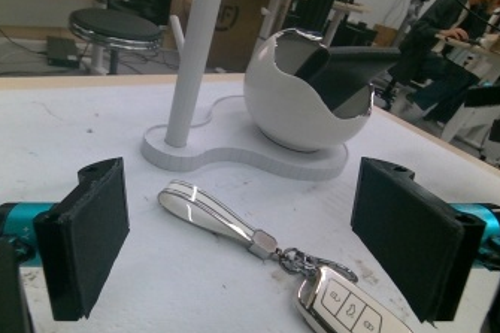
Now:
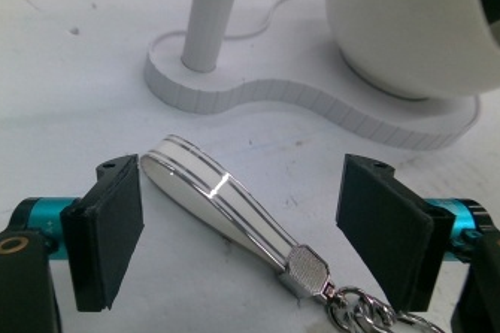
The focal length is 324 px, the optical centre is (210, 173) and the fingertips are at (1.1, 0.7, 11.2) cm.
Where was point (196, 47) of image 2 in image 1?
[174, 131]
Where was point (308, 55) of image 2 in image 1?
[240, 133]
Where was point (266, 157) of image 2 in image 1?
[227, 192]
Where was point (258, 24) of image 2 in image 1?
[206, 117]
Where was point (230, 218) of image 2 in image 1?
[210, 213]
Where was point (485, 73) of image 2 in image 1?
[337, 131]
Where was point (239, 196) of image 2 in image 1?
[213, 202]
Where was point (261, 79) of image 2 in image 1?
[216, 148]
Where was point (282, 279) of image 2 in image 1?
[251, 250]
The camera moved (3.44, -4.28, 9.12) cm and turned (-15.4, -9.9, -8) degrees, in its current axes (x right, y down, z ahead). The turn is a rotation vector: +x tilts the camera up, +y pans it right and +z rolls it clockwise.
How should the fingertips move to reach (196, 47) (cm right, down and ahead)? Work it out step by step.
Match in image 1: (174, 131)
Lens distortion: small
Corrected for the turn = (174, 131) rotated by (15.4, 9.9, 8) degrees = (243, 36)
Parallax in x = 243 - 196 = 47 px
Pixels from centre = 243 - 210 = 33 px
Depth = (focal length * move right - pixels from centre * move ahead) / parallax = (324 * 3.44 - 33 * 9.12) / 47 = (1114.56 - 300.96) / 47 = 813.6 / 47 = 17.3 cm
Right of the camera = (x - centre x) * depth / focal length = (196 - 210) * 17.3 / 324 = -0.7 cm
Down from the camera = (y - centre y) * depth / focal length = (47 - 173) * 17.3 / 324 = -6.7 cm
From the fingertips = (right, down, depth) - fingertips = (-0.7, -6.7, 17.3) - (1.1, 0.7, 11.2) = (-1.8, -7.4, 6.1) cm
Between the fingers? no
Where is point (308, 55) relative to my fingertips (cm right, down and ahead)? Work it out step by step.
Match in image 1: (240, 133)
Lens distortion: small, but there's too little parallax to triangulate reliably
Estimated depth: about 21.4 cm
Right of the camera = (x - centre x) * depth / focal length = (308 - 210) * 21.4 / 324 = 6.5 cm
Down from the camera = (y - centre y) * depth / focal length = (55 - 173) * 21.4 / 324 = -7.8 cm
From the fingertips = (right, down, depth) - fingertips = (6.5, -7.8, 21.4) - (1.1, 0.7, 11.2) = (5.4, -8.5, 10.2) cm
Between the fingers? no
